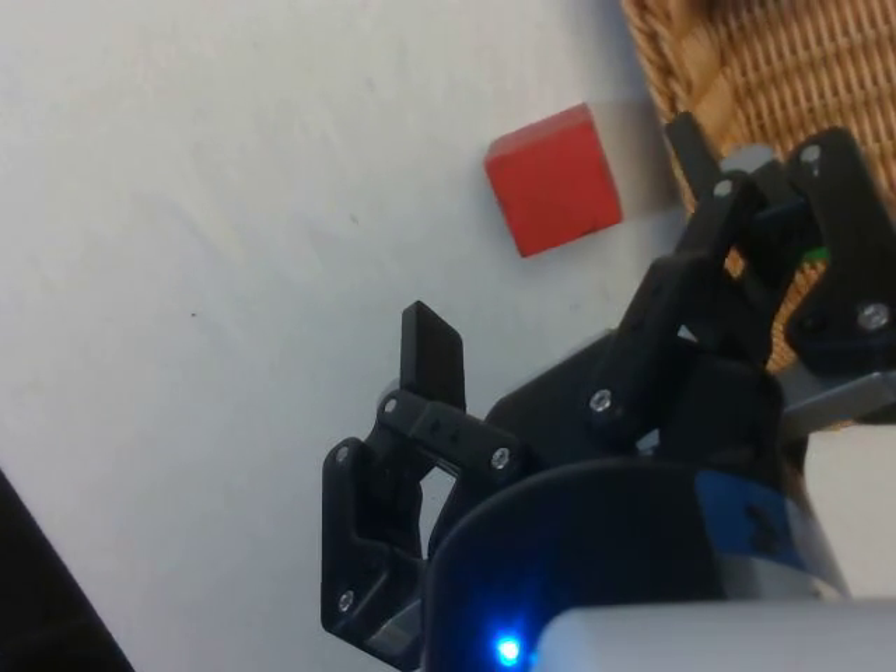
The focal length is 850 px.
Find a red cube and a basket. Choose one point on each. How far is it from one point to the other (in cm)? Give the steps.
Red cube: at (549, 168), depth: about 37.2 cm
Basket: at (773, 73), depth: about 37.8 cm
Gap in the image plane: about 10.8 cm
Depth gap = 37.8 - 37.2 = 0.6 cm
Straight-line distance = sqrt(gap in the image plane^2 + depth gap^2) = sqrt(10.8^2 + 0.6^2) = 10.8 cm
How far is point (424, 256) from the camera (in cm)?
45.0
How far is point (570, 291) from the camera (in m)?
0.447
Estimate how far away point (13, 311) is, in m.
0.500
